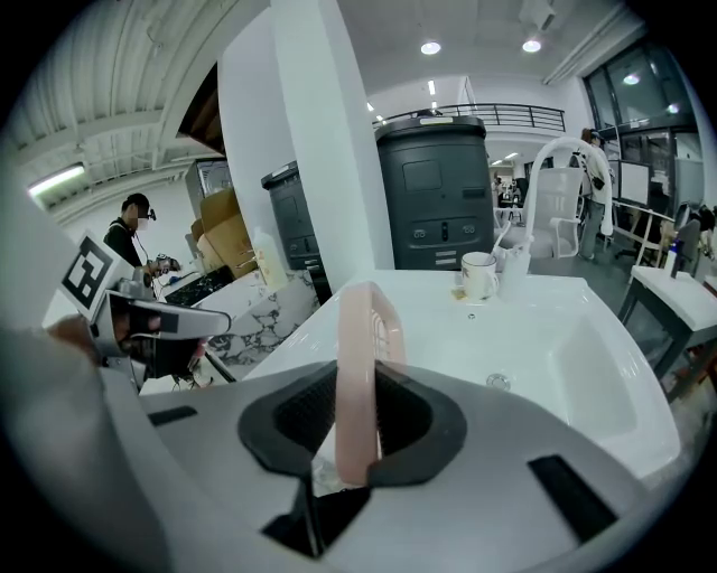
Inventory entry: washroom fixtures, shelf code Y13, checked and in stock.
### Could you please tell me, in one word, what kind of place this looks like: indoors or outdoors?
Indoors

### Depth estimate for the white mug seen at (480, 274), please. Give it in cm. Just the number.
32.3

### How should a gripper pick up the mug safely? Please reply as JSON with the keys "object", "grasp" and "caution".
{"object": "mug", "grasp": "hold it gently by the handle or around the body", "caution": "keep it upright and avoid knocking it against nearby objects"}

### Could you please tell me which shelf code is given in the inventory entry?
The shelf code given in the entry is Y13.

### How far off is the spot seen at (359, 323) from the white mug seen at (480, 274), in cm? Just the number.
34.4

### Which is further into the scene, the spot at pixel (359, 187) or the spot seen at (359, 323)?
spot at pixel (359, 187)

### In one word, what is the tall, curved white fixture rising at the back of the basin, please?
Faucet

